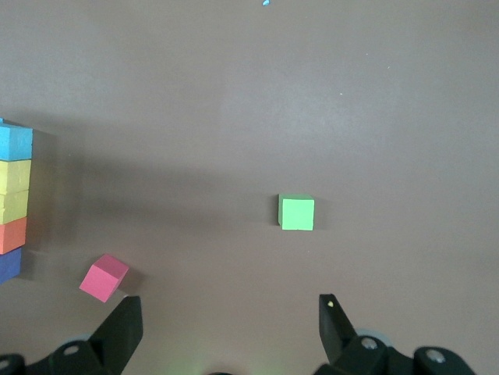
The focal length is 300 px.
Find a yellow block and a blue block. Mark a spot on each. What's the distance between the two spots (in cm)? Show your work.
Yellow block: at (14, 172), depth ≈ 57.4 cm
Blue block: at (16, 138), depth ≈ 56.8 cm
Gap across the image ≈ 6.4 cm
Depth gap = 57.4 − 56.8 = 0.6 cm
Distance = √(gap across the image² + depth gap²) = √(6.4² + 0.6²) = 6.4 cm
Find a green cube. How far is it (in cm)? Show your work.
Location: (295, 206)
Edge pixels: (278, 211), (313, 212)
Span in pixels = √((313 − 278)² + (212 − 211)²) = 35 px
Actual span ≈ 6.6 cm
Distance from the camera = focal length × actual span / span in pixels = 300 × 6.6 / 35 = 56.6 cm
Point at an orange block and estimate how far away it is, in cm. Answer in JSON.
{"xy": [12, 232], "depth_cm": 60.2}
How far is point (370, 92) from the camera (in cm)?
58.7
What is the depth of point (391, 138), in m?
0.60
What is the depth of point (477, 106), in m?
0.59
